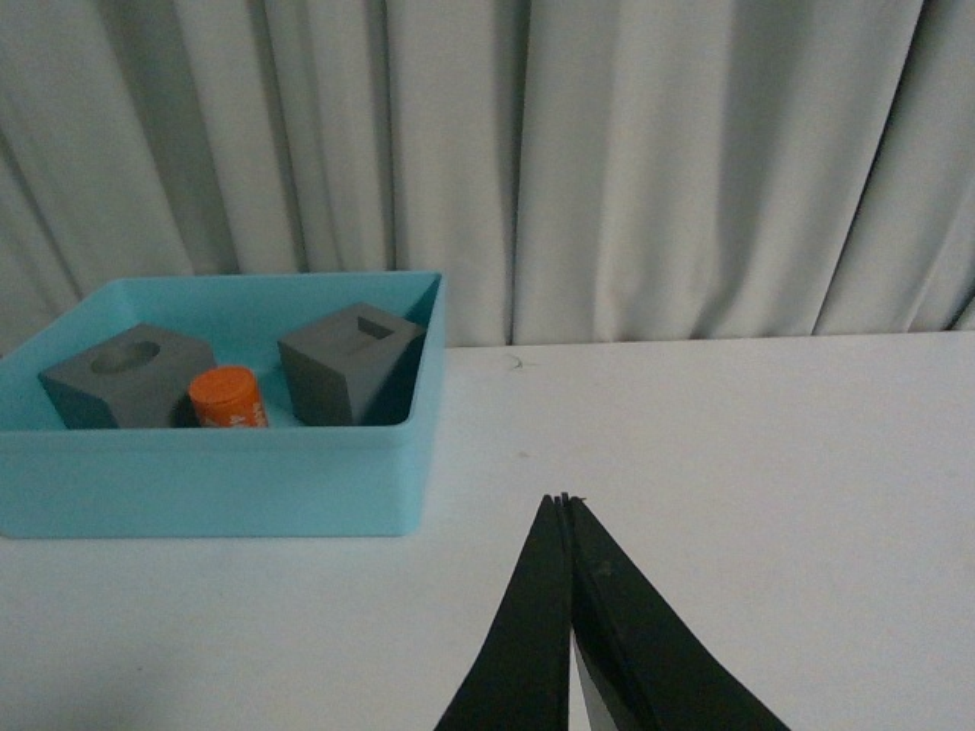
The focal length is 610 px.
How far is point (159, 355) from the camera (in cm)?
47.7
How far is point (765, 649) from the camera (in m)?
0.349
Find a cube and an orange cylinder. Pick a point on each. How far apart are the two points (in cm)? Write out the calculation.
Cube: at (127, 381), depth ≈ 44.8 cm
Orange cylinder: at (224, 395), depth ≈ 43.4 cm
Gap in the image plane ≈ 8.0 cm
Depth gap = 44.8 − 43.4 = 1.4 cm
Straight-line distance = √(gap in the image plane² + depth gap²) = √(8.0² + 1.4²) = 8.1 cm
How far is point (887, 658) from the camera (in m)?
0.343
